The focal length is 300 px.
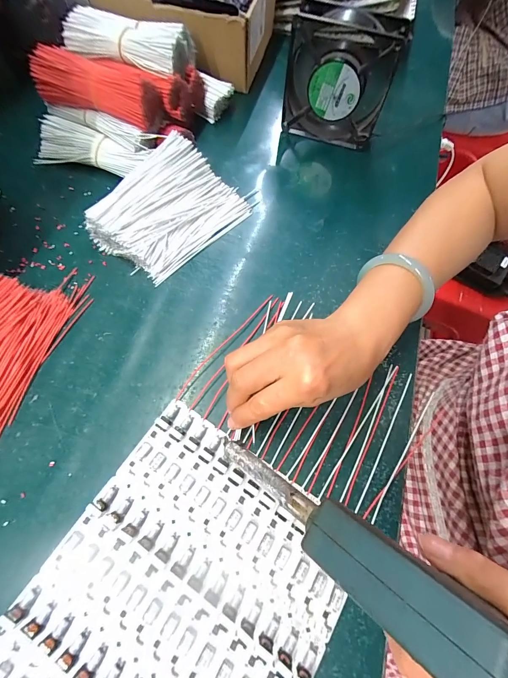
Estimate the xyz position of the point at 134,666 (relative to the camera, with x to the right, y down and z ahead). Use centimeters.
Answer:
(-7.9, 21.6, 20.0)

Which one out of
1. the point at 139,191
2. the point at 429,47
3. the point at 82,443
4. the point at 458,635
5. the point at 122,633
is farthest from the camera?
the point at 429,47

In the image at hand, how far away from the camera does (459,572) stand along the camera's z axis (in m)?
0.16

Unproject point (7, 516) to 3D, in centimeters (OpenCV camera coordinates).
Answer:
(-18.4, 13.3, 22.7)

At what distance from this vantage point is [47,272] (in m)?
0.31

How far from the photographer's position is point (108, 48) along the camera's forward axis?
325 millimetres

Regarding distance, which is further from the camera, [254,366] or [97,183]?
[97,183]

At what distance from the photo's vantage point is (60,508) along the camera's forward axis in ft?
0.76

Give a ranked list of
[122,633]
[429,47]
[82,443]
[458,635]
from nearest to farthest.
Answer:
[458,635] < [122,633] < [82,443] < [429,47]

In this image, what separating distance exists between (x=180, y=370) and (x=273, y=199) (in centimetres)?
23.4

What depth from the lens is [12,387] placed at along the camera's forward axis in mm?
261

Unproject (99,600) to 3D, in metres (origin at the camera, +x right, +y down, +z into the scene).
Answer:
(-0.108, 0.182, 0.212)

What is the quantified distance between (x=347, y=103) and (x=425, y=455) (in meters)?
0.40

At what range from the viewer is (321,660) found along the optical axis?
0.21 m

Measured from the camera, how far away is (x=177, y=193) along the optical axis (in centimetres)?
32.8

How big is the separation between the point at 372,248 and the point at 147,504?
33.8 centimetres

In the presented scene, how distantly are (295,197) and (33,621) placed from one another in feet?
1.47

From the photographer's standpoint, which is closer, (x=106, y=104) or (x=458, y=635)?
(x=458, y=635)

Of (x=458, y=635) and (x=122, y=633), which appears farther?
(x=122, y=633)

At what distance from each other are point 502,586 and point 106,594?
242 mm

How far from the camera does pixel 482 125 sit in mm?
824

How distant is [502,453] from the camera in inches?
8.03

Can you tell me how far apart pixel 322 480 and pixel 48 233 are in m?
0.37
